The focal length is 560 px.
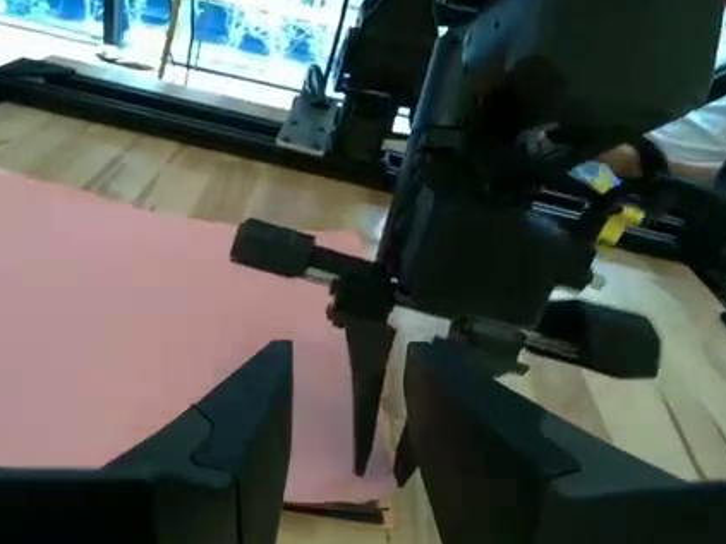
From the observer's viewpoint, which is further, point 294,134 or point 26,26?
point 26,26

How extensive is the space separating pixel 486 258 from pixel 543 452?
13.6 centimetres

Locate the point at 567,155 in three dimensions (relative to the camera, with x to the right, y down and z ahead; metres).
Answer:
(0.075, -0.043, 0.215)

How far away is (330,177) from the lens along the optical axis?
1.849 feet

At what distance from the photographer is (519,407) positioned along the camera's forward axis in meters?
0.077

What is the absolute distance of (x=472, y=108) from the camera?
227mm

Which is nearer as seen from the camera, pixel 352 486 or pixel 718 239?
pixel 352 486

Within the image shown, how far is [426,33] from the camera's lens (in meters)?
0.482

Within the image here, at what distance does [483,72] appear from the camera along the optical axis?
19.8 cm

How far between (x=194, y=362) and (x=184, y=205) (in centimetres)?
18.1

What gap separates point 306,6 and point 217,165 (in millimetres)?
2832

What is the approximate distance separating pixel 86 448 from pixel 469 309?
0.184 m

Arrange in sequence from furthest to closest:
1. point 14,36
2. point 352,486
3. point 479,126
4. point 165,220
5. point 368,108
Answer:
1. point 14,36
2. point 368,108
3. point 165,220
4. point 352,486
5. point 479,126

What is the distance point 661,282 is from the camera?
0.564 meters

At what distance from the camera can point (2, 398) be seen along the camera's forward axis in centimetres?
25.2

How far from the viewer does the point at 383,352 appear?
24.2 centimetres

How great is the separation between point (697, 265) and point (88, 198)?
59.3 centimetres

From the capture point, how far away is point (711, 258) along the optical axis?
60.4 cm

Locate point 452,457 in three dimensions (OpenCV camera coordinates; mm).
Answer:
(13, 28, 86)

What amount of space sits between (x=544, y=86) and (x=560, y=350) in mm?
116

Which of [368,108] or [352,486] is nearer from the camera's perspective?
[352,486]

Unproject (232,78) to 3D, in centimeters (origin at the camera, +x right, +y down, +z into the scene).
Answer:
(-75.3, -111.4, 312.5)

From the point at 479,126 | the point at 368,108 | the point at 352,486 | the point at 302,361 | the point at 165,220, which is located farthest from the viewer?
the point at 368,108
